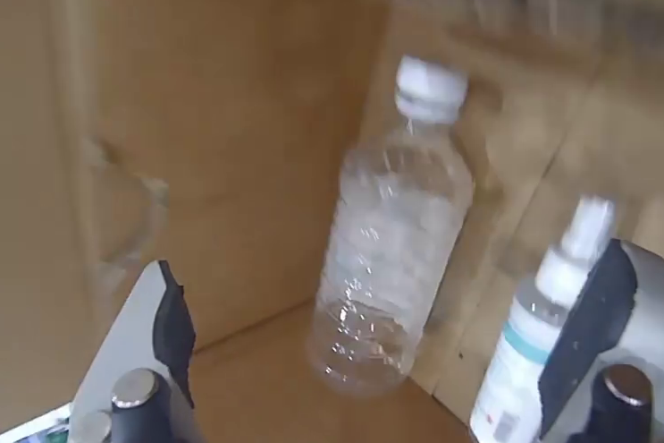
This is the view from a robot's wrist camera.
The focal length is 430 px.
The bottle near 407,186: how wide? Answer in centimeters. No need to be exact. Just the number.
6
From where this photo was taken, how far away is the bottle near 407,186? Answer in centimeters. No need to be exact. Just the number.
20
